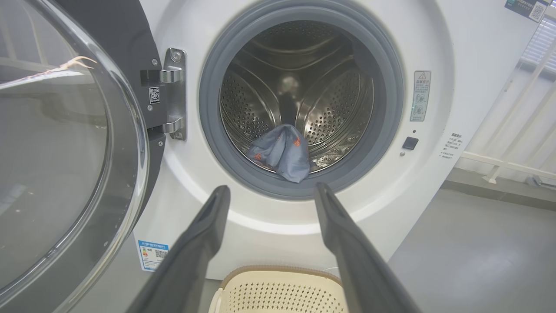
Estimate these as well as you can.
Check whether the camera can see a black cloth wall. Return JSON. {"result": false}
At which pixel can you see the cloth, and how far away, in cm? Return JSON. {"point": [282, 152], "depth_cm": 46.3}
